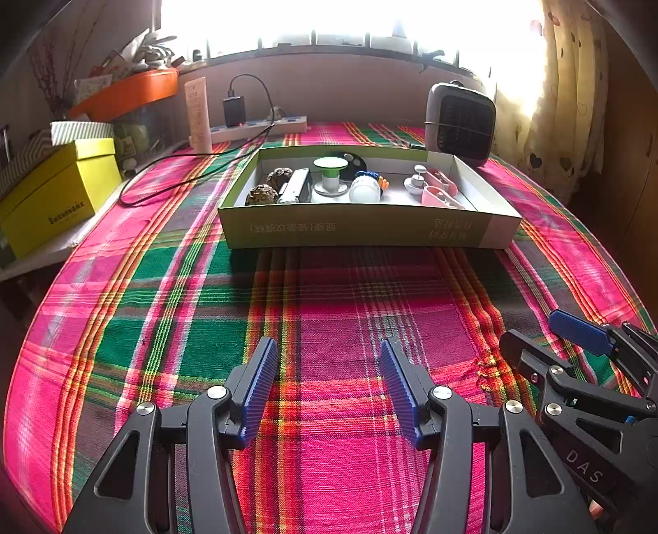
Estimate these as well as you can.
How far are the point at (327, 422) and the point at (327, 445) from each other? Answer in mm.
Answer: 11 mm.
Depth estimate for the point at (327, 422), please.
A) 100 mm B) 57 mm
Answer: A)
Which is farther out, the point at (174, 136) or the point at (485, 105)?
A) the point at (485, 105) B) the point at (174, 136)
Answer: B)
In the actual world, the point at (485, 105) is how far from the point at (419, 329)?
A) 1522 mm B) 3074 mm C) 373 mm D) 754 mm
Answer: C)
